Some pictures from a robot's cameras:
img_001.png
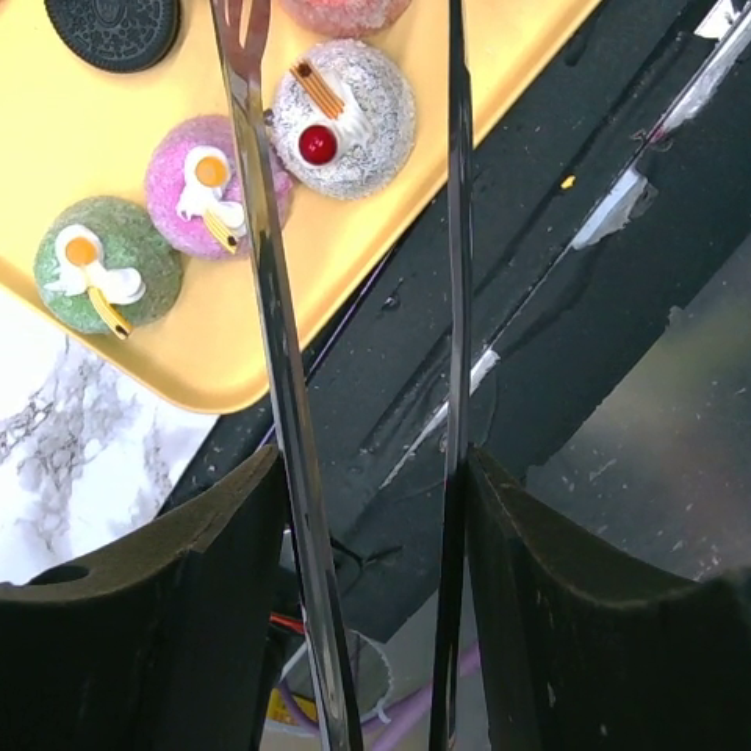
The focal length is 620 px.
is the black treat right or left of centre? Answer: left
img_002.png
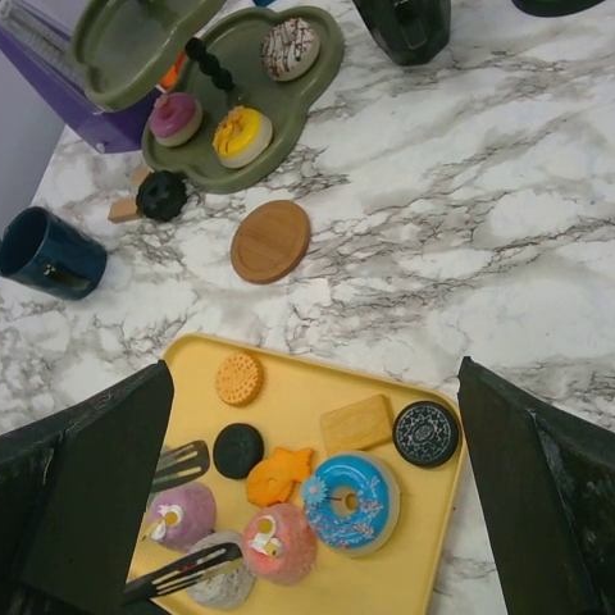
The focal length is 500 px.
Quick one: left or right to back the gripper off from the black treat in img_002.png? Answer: left
